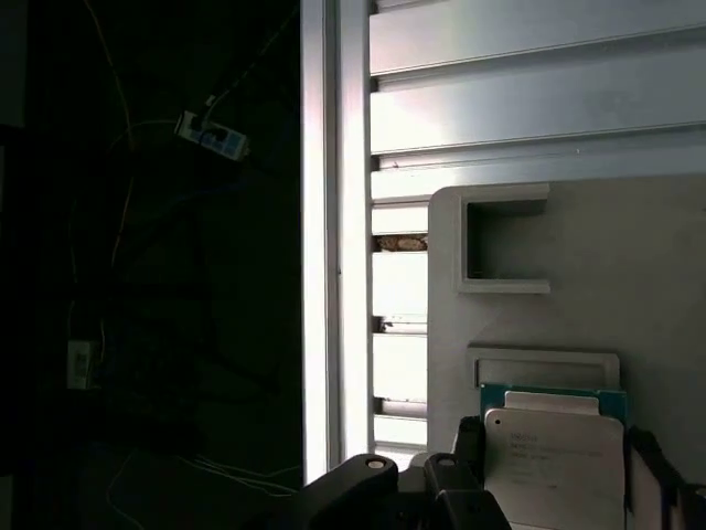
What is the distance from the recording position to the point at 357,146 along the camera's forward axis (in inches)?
7.74

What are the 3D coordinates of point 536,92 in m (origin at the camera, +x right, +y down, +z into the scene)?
(0.075, -0.074, 0.176)

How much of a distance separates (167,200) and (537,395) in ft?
3.816

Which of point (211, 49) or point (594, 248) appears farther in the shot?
point (211, 49)

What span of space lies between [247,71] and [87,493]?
1242mm

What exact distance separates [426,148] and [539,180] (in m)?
0.049

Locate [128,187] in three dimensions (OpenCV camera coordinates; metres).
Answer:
(-0.612, -0.238, 1.196)

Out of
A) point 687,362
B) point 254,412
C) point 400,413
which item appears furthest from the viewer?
point 254,412

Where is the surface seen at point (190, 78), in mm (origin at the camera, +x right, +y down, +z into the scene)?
(-421, -510, 1138)

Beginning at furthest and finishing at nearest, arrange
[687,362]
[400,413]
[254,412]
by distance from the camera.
1. [254,412]
2. [400,413]
3. [687,362]

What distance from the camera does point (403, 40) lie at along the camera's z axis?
0.625ft

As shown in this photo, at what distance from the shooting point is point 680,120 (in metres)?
0.161

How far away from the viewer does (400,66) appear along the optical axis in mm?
191

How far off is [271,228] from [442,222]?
906 millimetres

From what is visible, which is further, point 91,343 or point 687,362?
point 91,343

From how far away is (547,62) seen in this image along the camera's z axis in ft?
0.574

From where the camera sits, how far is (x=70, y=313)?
1248 mm

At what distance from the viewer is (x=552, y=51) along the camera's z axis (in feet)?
0.573

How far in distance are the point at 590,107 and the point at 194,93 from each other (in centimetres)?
115.8

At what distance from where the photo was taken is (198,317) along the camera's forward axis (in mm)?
1122

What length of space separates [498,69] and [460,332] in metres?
0.111

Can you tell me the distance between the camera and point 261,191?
1.064 metres

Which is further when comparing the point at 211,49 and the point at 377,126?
the point at 211,49
